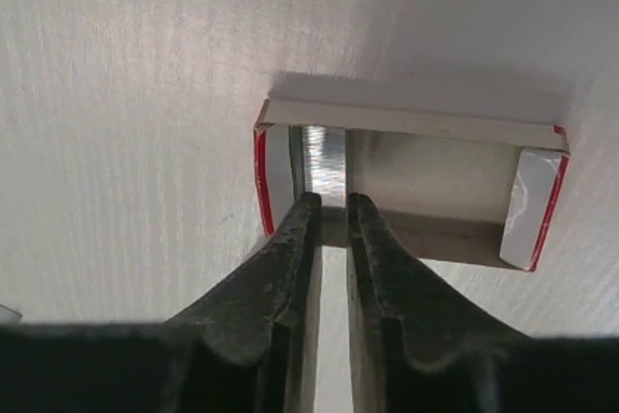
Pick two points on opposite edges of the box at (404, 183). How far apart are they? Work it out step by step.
True span ≈ 6.9 cm
Edge pixels: (255, 169), (556, 199)
Span in pixels = √((556 - 255)² + (199 - 169)²) = 302 px
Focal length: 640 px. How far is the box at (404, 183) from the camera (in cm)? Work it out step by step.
Distance from the camera = focal length × true span / span in pixels = 640 × 6.9 / 302 = 14.6 cm
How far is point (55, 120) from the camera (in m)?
0.164
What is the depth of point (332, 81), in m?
0.143
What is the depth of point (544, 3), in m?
0.124
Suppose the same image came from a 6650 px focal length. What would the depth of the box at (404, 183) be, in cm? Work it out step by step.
Distance from the camera = focal length × true span / span in pixels = 6650 × 6.9 / 302 = 151.9 cm
